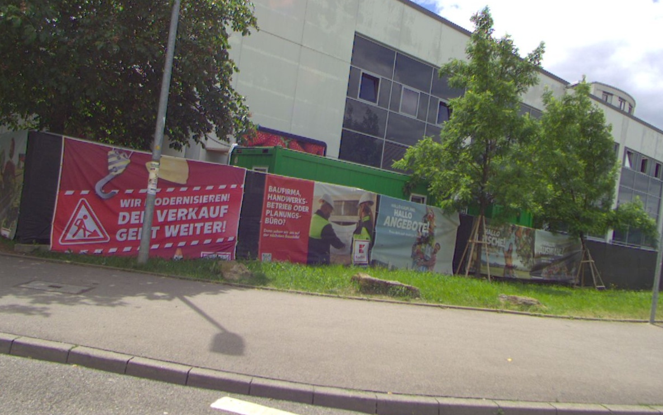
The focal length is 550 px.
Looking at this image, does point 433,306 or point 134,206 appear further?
point 134,206

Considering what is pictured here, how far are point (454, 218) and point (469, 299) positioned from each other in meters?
6.19

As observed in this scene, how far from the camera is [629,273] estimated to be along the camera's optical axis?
24.1 m

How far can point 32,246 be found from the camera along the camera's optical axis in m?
9.20

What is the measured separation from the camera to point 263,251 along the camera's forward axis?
38.6ft

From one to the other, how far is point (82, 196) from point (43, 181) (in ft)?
2.21

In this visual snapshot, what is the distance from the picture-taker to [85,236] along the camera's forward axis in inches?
380

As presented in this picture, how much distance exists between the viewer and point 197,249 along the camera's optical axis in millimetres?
10783

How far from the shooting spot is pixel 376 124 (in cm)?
2256

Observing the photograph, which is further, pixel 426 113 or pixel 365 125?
pixel 426 113

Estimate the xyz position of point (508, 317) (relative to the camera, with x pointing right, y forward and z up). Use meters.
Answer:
(2.78, 8.87, -1.68)

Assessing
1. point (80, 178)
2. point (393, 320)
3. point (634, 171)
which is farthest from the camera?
point (634, 171)

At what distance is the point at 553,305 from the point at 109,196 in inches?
332

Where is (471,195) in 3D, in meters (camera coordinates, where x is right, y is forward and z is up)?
(3.76, 15.14, 0.30)

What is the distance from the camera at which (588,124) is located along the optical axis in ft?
65.2

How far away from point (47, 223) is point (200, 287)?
3389 millimetres

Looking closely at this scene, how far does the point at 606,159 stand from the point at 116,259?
57.1 feet

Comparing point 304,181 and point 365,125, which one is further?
point 365,125

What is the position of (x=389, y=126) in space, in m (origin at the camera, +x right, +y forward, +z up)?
(2.38, 23.05, 3.21)

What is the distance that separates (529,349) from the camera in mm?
6803

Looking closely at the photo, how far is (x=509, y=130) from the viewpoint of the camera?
15.7 meters

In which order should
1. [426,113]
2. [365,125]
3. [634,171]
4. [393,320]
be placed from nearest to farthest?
[393,320] < [365,125] < [426,113] < [634,171]

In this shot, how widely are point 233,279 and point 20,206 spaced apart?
13.6 feet
